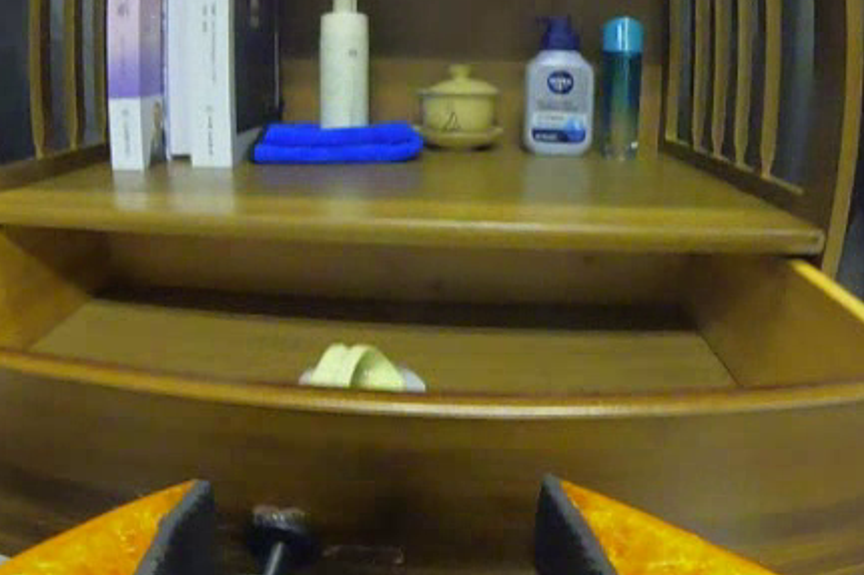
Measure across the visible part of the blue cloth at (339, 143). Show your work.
Actual span: about 13.8 cm
Edge pixels: (253, 145), (423, 142)
Span in pixels = sqrt((423 - 253)^2 + (145 - 142)^2) = 170 px
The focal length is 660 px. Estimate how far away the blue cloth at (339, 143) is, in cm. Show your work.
Depth = focal length * actual span / span in pixels = 660 * 13.8 / 170 = 53.6 cm
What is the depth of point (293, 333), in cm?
44.4
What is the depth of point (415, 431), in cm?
16.1
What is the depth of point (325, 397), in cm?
16.4
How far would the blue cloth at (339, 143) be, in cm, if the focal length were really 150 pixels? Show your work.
Depth = focal length * actual span / span in pixels = 150 * 13.8 / 170 = 12.2 cm
